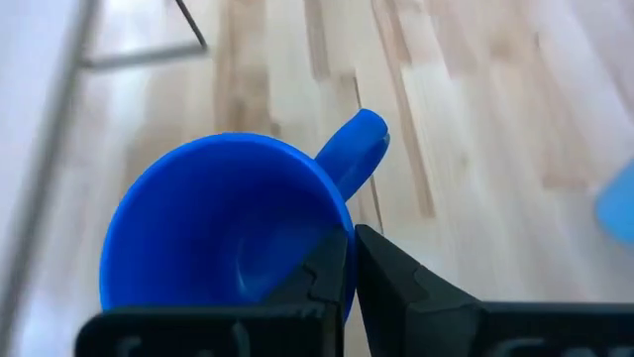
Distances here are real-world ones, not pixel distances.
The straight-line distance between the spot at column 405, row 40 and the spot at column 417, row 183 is 15.8 cm.
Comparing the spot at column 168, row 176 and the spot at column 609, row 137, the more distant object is the spot at column 609, row 137.
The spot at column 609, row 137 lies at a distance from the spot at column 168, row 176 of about 33.0 cm.
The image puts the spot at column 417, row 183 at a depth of 26.6 cm.
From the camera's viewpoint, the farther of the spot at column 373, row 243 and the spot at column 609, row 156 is the spot at column 609, row 156.
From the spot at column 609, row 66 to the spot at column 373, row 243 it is 33.8 cm.
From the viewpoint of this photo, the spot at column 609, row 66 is 28.6 cm away.
